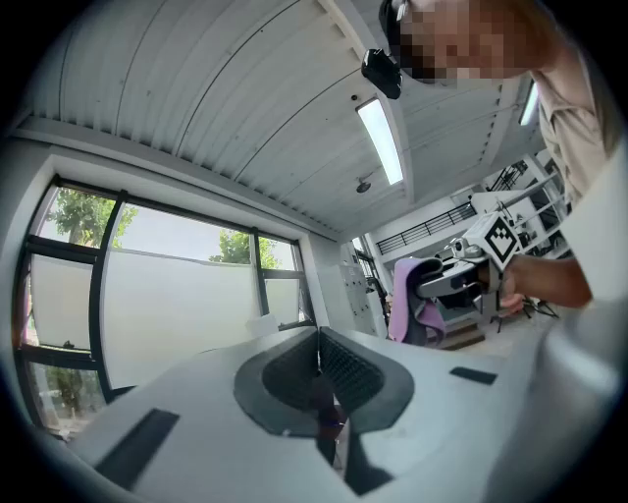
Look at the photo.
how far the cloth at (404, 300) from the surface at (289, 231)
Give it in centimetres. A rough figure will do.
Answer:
about 244 centimetres
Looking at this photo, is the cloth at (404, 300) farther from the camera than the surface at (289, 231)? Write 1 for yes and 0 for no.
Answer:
0
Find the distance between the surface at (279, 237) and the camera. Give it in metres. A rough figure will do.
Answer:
about 2.58 metres
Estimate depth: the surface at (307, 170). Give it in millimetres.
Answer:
about 1818 millimetres
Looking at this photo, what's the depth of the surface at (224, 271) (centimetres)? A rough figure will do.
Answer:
about 162 centimetres
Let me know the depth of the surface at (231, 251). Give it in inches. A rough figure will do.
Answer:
about 71 inches
